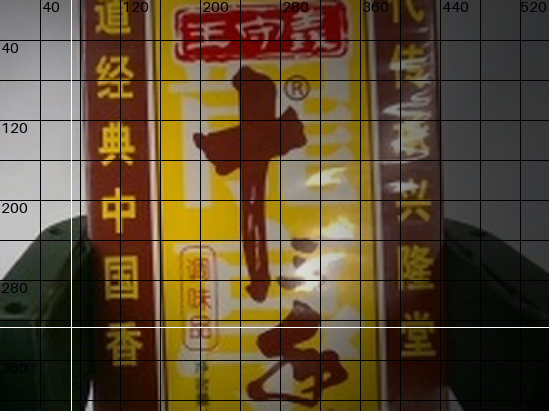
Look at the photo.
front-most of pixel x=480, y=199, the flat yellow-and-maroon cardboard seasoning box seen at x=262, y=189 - the flat yellow-and-maroon cardboard seasoning box seen at x=262, y=189
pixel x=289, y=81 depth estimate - 0.08 m
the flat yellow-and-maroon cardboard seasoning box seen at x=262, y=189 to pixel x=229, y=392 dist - 0.03 m
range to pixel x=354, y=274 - 0.08 m
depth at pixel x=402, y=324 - 0.08 m
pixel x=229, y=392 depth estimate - 0.08 m
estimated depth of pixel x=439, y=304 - 0.08 m
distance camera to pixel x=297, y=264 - 0.08 m
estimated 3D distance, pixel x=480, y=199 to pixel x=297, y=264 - 0.14 m
